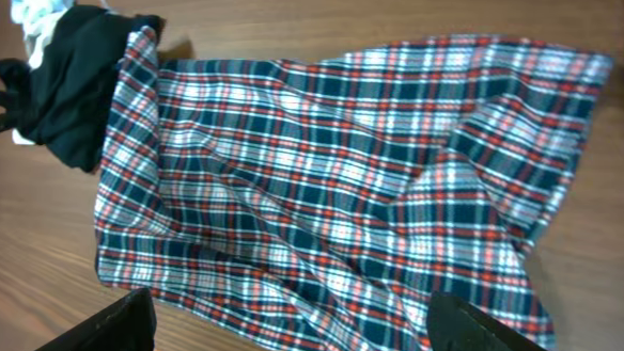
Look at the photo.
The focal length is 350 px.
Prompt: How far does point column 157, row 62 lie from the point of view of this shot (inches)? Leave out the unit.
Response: 20.0

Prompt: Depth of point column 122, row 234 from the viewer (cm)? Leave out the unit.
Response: 43.5

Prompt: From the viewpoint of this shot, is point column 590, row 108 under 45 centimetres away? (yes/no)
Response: Yes.

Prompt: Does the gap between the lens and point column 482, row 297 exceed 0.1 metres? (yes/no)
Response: Yes.

